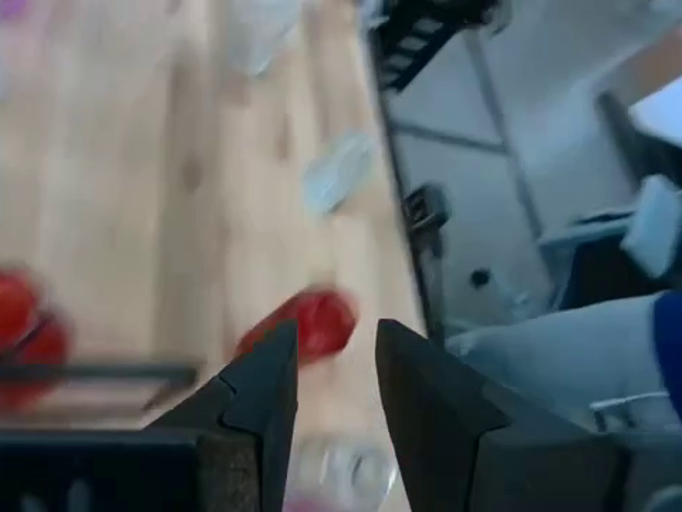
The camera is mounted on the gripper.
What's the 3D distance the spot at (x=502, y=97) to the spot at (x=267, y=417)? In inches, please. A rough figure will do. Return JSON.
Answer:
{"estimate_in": 111}
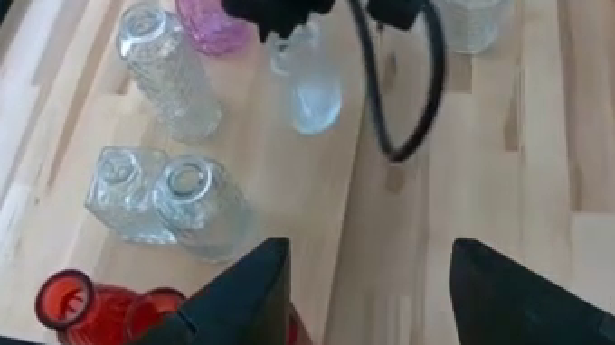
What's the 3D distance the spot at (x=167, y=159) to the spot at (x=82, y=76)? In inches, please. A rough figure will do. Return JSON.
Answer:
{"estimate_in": 10}
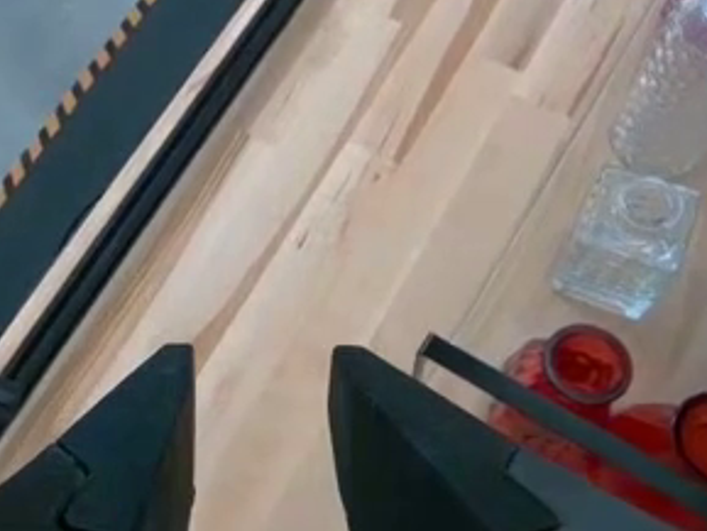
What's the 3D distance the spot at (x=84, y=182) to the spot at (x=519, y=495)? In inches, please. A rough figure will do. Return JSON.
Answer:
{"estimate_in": 63}
